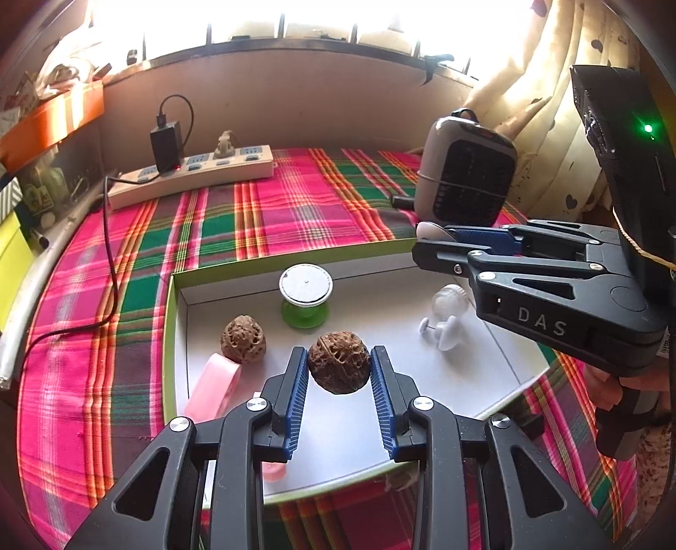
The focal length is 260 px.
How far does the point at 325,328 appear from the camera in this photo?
182 millimetres

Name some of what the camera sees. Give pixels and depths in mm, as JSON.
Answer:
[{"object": "brown walnut", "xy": [338, 367], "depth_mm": 106}, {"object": "grey-and-black fan heater", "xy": [465, 174], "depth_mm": 232}, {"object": "black charger", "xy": [167, 146], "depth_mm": 254}, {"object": "white knob", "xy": [442, 332], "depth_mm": 171}, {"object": "pink ribbon roll", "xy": [213, 387], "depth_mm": 120}]

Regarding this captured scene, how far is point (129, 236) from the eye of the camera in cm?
22.5

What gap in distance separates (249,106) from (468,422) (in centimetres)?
54.0

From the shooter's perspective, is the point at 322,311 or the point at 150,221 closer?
the point at 322,311

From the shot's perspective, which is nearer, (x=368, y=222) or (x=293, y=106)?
(x=368, y=222)

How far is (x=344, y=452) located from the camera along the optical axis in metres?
0.127

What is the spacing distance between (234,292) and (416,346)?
14.0 centimetres

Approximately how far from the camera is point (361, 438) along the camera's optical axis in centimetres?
13.4

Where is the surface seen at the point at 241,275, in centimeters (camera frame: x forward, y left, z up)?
(17.5, 6.7, 0.9)

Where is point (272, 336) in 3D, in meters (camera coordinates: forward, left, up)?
(0.172, 0.044, -0.033)

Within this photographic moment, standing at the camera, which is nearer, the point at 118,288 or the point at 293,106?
the point at 118,288

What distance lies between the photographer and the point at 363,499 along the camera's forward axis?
0.110 m

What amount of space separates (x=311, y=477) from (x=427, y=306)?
0.155 m

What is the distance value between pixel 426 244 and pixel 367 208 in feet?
0.553

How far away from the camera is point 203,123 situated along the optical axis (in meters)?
0.377

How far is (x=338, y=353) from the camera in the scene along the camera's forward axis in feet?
0.357

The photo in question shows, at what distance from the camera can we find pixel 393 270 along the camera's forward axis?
22.6 cm
